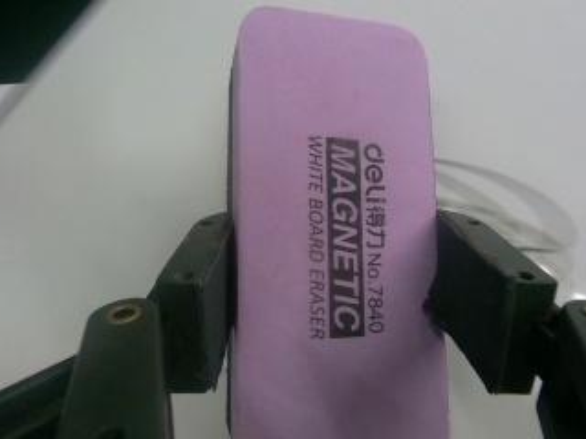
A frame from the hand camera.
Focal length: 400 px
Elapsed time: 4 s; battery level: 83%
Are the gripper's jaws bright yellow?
No, they're black.
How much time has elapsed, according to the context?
4 s
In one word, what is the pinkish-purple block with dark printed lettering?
Eraser
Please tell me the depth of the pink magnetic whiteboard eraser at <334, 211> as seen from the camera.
Approximately 0.086 metres.
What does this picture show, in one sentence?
A black gripper is holding a pinkish-purple Deli magnetic whiteboard eraser above a pale surface.
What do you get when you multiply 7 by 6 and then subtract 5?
37
